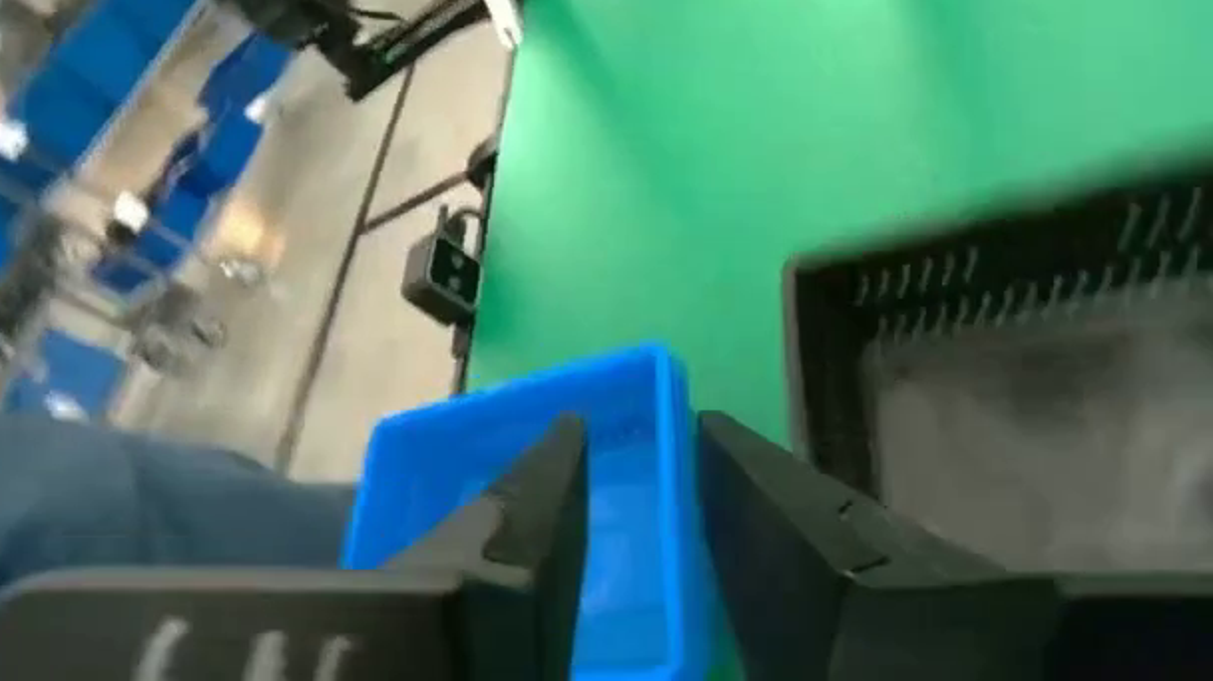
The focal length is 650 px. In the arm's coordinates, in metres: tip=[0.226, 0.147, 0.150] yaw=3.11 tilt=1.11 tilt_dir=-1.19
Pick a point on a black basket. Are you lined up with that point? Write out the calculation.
Black basket: pixel (1014, 363)
Going straight down, the gripper lands at: (917, 600)
Error right in the image ≈ 0.052 m
Error up in the image ≈ 0.072 m
Image right, in the arm's axes = (cos(yaw), sin(yaw)) = (cos(3.11), sin(3.11)) = (-1.000, 0.032)
Image up, in the arm's axes = (-sin(yaw), cos(yaw)) = (-0.032, -1.000)
Move = error right · image right + error up · image up = 0.052 · (-1.000, 0.032) + 0.072 · (-0.032, -1.000) = (-0.054, -0.070) m
New position = tip + move = (0.226, 0.147) + (-0.054, -0.070) = (0.172, 0.077) m
Length of the move = √((-0.054)² + (-0.070)²) = 0.088 m
Lined up (within 0.02 m)? 0.088 ≥ 0.02, so no
